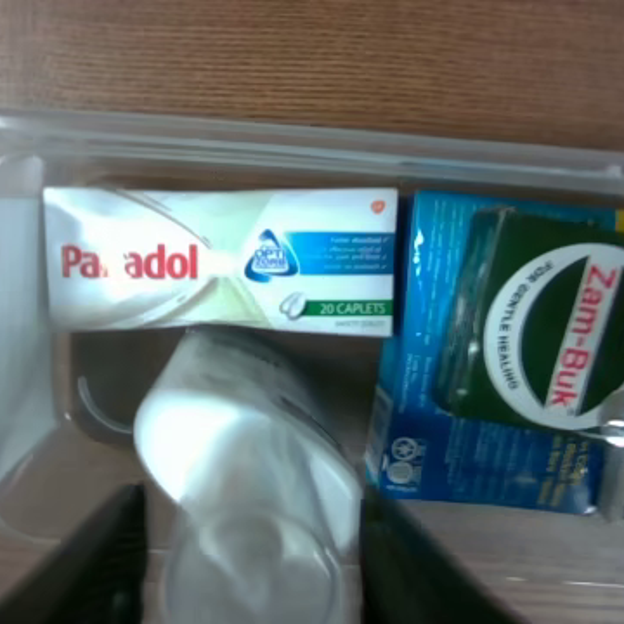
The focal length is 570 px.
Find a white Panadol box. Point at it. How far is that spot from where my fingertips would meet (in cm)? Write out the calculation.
Where the fingertips would meet: pixel (251, 511), depth ~ 9.5 cm
White Panadol box: pixel (257, 259), depth ~ 18.7 cm
Ahead = object depth - fingertip depth = 18.7 - 9.5 = 9.2 cm
Right of the fingertips ~ 0.1 cm
Down from the fingertips ~ -5.1 cm
Distance = sqrt(ahead**2 + right**2 + down**2) = sqrt(9.2**2 + 0.1**2 + (-5.1)**2) = 10.5 cm
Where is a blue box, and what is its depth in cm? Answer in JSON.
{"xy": [441, 458], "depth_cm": 19.9}
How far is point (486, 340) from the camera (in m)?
0.167
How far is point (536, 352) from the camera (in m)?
0.166
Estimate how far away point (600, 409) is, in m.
0.169
